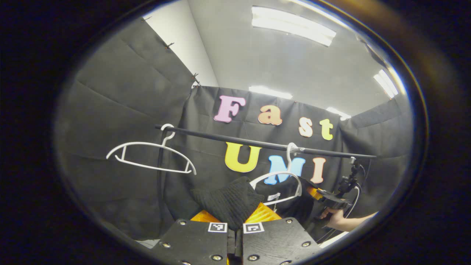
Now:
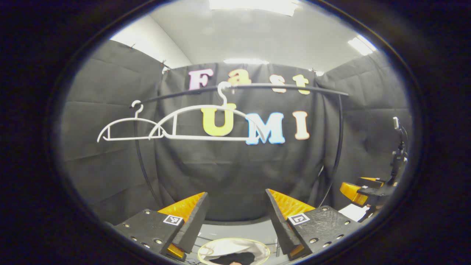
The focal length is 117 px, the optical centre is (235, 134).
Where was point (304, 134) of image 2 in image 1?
[318, 179]
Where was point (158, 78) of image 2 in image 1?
[186, 93]
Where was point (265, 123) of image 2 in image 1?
[286, 166]
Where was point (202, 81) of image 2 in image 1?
[233, 110]
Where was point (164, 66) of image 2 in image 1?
[195, 80]
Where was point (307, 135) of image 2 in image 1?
[320, 180]
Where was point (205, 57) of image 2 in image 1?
[235, 78]
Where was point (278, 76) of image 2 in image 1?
[307, 119]
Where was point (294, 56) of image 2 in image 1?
[318, 94]
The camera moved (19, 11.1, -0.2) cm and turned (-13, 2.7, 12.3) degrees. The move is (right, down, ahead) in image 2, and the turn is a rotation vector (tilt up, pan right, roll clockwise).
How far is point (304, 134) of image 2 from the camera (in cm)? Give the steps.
Match in image 1: (318, 179)
Lens distortion: too large to triangulate
Estimated depth ≈ 100.1 cm
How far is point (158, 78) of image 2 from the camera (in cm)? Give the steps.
Match in image 1: (186, 93)
Lens distortion: too large to triangulate
Estimated depth ≈ 108.3 cm
